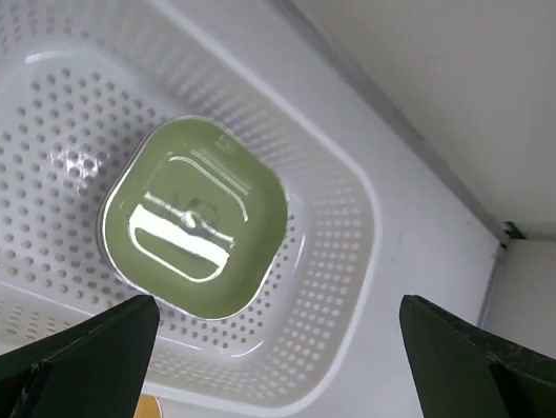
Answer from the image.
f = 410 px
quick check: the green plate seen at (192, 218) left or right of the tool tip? left
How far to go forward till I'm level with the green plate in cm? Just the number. 16.7
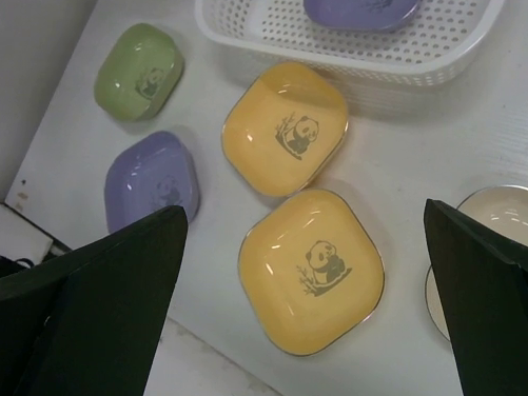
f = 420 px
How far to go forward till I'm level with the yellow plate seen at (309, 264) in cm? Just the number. 11.5
